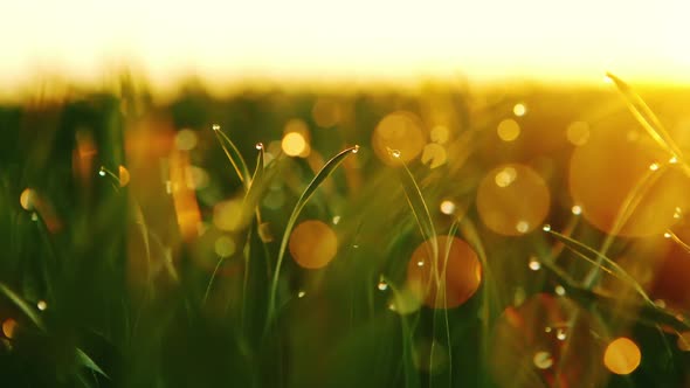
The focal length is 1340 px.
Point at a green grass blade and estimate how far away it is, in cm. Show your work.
Location: (294, 220)
Edges: (266, 327), (343, 150)
Size in the image = √((343 − 266)² + (327 − 150)²) = 193 px
True size ≈ 6.5 cm
Distance from the camera = focal length × true size / size in the image = 1340 × 6.5 / 193 = 45.1 cm
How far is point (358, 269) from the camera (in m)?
0.486
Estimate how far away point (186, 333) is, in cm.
44.4
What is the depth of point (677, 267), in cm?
56.0
